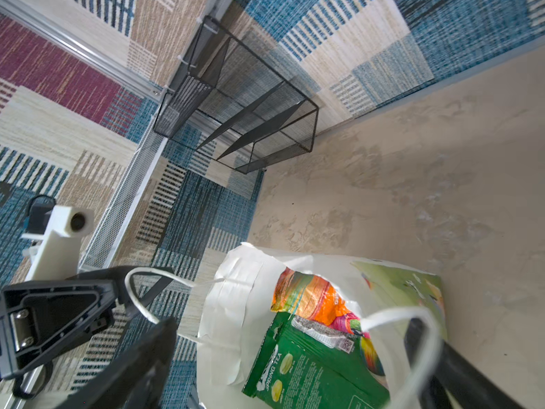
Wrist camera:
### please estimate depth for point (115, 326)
0.672 meters.

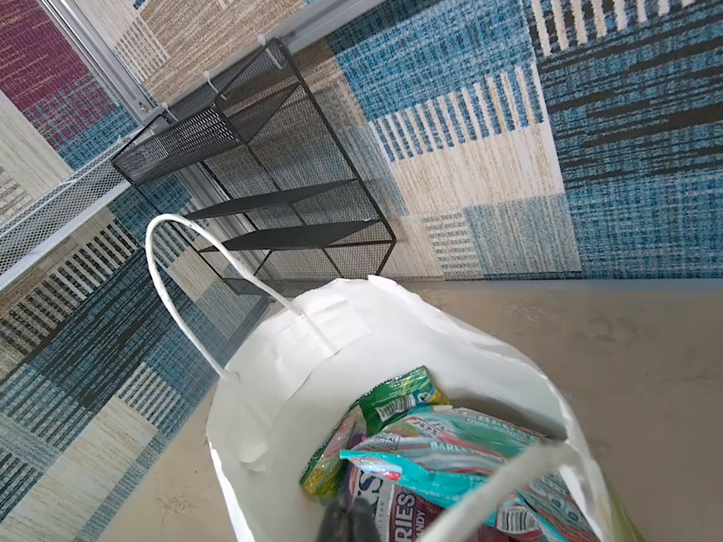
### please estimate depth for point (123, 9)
0.619 meters.

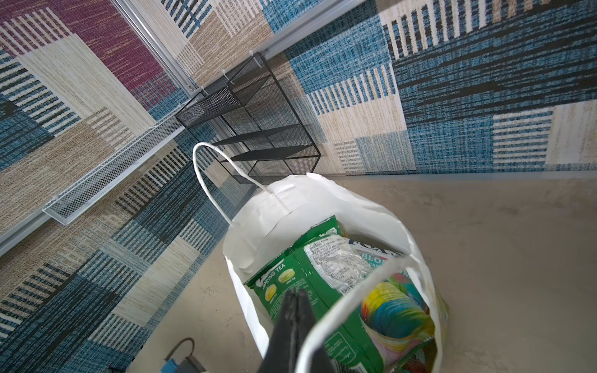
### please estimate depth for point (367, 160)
0.589 meters.

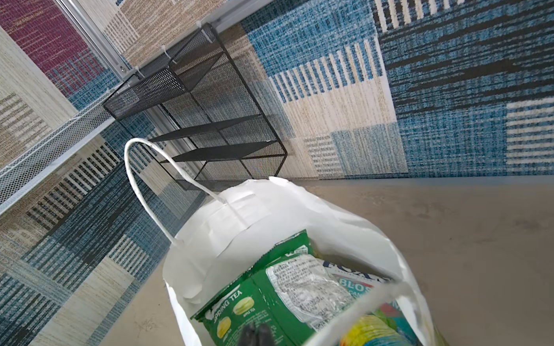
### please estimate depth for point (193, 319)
0.236 meters.

